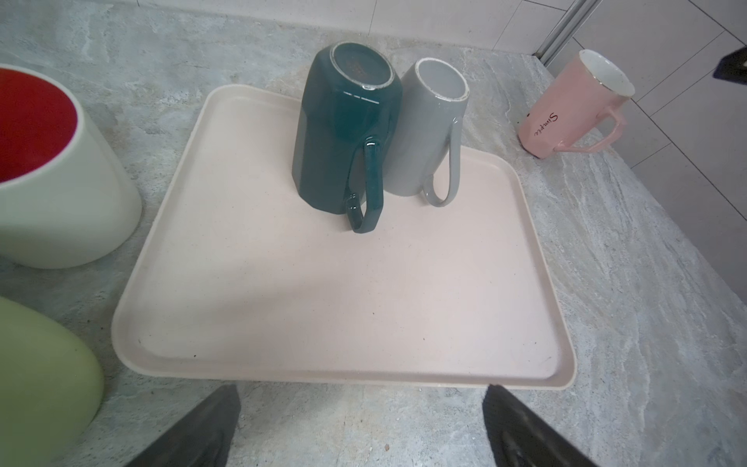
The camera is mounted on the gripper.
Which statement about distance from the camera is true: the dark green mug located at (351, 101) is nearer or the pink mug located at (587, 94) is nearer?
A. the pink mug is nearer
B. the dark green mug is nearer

B

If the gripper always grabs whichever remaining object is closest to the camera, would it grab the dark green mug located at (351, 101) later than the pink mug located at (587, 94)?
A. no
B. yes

A

